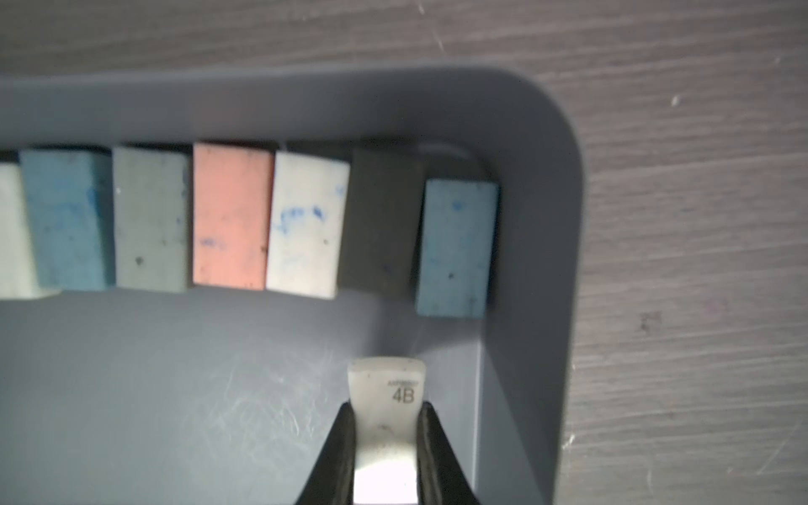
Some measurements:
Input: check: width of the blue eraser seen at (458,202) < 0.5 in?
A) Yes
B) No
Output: B
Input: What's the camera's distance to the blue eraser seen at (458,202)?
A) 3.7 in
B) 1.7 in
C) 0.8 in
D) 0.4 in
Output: A
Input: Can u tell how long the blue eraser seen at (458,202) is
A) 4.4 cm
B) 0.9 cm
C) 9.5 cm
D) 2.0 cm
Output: A
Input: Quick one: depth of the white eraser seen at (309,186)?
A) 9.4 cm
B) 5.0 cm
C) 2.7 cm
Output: A
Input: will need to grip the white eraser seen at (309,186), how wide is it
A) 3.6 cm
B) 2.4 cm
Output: B
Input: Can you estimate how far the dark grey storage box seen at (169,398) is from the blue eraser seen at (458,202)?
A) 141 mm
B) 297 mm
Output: A
